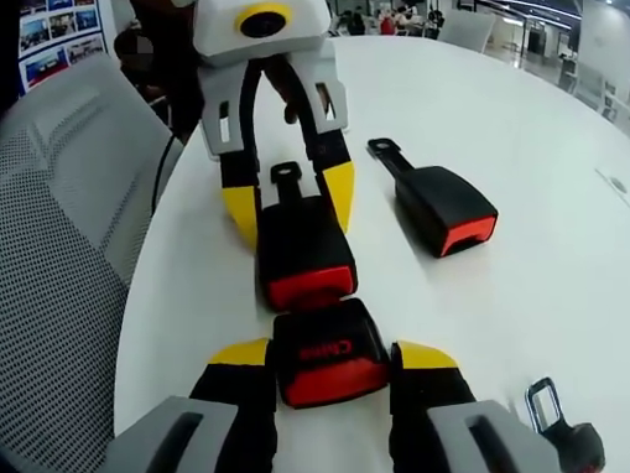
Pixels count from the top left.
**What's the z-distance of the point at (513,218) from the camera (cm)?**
17.4 centimetres

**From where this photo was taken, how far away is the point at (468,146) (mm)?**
255 millimetres

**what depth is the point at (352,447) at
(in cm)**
9.1 centimetres

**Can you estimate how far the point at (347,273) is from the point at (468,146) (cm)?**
23.9 centimetres

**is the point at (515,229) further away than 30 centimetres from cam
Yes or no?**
no

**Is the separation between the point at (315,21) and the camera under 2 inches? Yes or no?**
no

